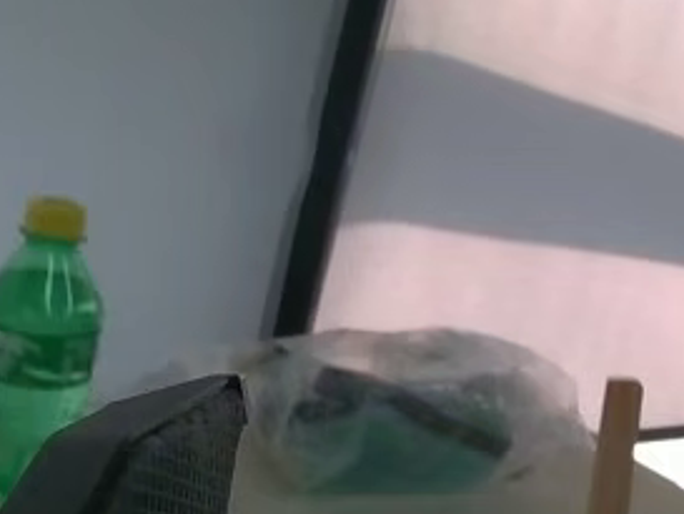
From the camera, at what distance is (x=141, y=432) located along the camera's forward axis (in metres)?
0.081

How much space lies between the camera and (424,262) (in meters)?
1.148

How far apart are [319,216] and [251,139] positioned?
0.363 ft

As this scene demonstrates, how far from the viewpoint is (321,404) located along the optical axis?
0.595 metres

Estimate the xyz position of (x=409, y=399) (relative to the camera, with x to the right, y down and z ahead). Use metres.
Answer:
(0.042, 0.089, 0.615)

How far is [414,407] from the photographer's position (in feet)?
2.022

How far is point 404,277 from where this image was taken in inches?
44.87

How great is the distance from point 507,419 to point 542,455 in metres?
0.052

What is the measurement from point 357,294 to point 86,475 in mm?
1038

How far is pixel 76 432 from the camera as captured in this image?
3.25 inches

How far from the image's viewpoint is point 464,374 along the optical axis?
658mm

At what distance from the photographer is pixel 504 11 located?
3.485 feet

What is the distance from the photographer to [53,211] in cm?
53.7

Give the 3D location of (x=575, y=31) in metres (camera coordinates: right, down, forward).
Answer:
(0.265, -0.257, 1.123)

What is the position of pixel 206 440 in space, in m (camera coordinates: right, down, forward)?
(-0.012, 0.017, 0.093)
